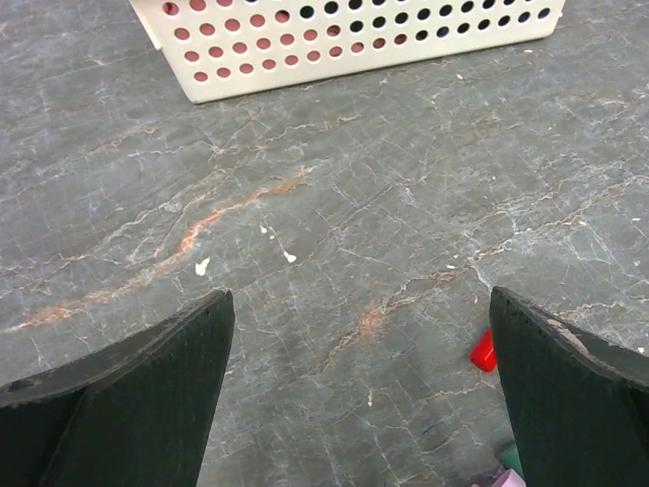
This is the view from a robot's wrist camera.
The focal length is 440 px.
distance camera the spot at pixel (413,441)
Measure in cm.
18.4 cm
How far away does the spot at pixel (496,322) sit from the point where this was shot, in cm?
13.7 cm
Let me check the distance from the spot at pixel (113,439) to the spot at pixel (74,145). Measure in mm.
273 mm
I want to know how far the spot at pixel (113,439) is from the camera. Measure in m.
0.082 m
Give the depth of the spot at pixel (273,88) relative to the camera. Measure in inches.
12.2 in
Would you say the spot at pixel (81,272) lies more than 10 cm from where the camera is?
Yes
